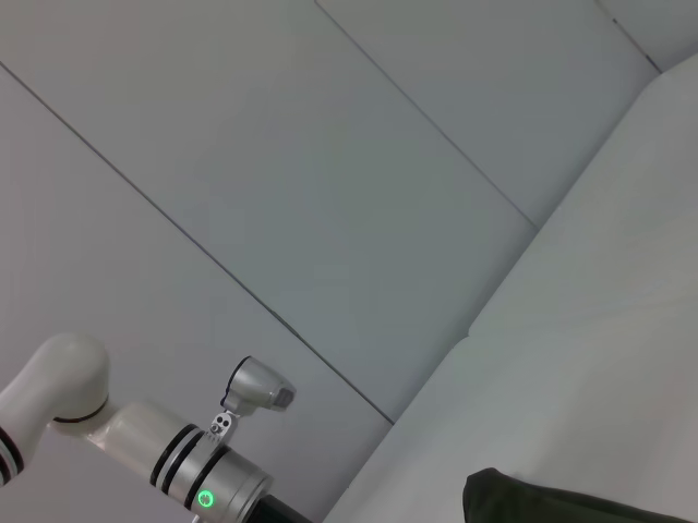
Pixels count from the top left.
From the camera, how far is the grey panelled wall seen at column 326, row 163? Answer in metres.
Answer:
About 0.953m.
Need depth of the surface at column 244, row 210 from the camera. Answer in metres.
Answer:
About 0.905m.
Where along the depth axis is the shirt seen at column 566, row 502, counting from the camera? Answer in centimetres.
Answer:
About 48.4cm.
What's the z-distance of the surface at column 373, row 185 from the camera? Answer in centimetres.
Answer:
About 97.0cm.
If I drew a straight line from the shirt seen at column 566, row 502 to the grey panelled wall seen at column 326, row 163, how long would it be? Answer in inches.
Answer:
About 23.6in.
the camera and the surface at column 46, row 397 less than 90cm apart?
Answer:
Yes.
